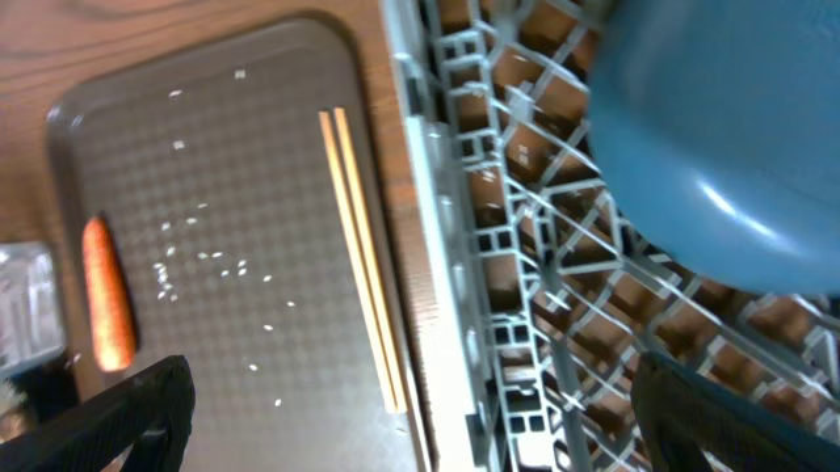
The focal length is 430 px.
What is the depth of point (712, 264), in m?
0.20
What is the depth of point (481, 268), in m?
0.30
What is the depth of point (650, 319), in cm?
28.5
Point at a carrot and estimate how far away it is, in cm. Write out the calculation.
Pixel: (112, 328)
Edges: (100, 218), (117, 370)
Span in the image = √((117 - 100)² + (370 - 218)²) = 153 px
True span ≈ 13.7 cm
Distance from the camera = focal length × true span / span in the image = 430 × 13.7 / 153 = 38.5 cm
